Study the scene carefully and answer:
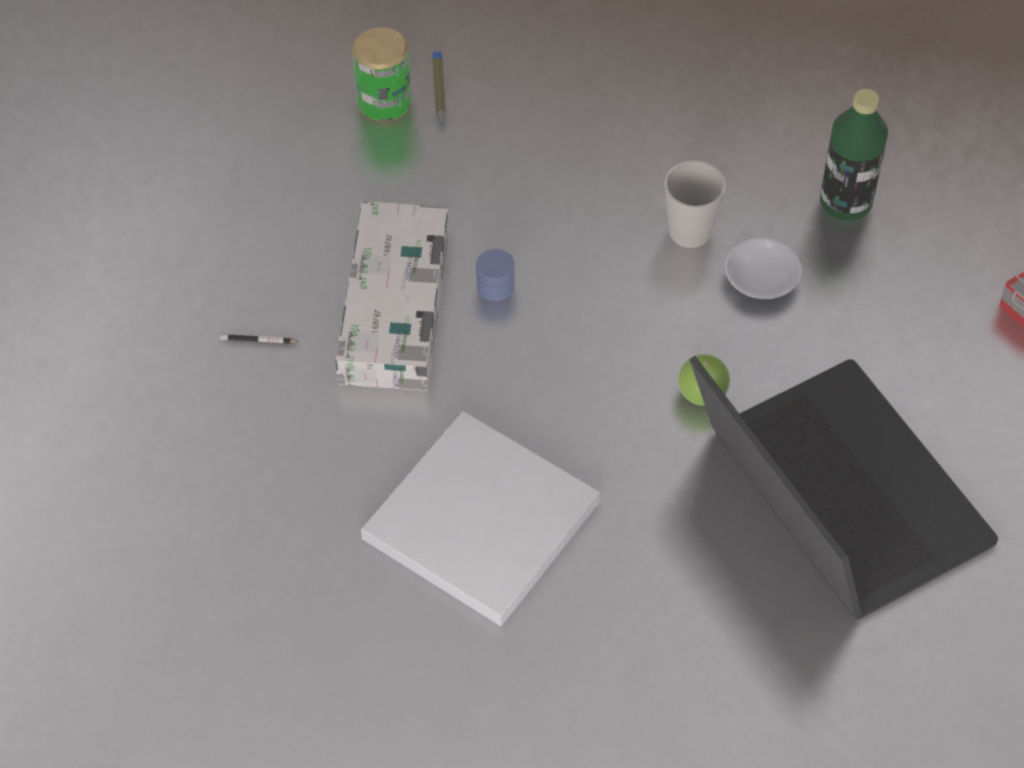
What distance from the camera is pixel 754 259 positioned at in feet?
8.80

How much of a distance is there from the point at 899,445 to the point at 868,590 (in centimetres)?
20.5

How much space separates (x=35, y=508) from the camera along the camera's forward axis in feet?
8.16

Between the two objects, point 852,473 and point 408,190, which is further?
point 408,190

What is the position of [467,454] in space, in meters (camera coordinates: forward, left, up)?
(2.496, 0.053, -0.084)

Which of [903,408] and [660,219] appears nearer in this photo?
[903,408]

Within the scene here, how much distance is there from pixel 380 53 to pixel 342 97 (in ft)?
0.42

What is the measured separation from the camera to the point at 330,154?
279.2 cm

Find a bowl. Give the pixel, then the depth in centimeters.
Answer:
[763,268], 267.6 centimeters

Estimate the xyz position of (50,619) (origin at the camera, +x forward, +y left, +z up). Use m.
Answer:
(2.403, 0.528, -0.270)

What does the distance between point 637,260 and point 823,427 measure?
34.1 cm

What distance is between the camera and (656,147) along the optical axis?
279.6cm

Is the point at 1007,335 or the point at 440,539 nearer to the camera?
the point at 440,539

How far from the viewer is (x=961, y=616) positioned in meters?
2.40

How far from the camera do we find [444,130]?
281.5 cm

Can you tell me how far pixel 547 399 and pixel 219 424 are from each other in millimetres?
401

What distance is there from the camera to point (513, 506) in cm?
245.5

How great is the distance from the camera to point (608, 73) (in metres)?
2.87

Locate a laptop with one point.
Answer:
(851, 484)
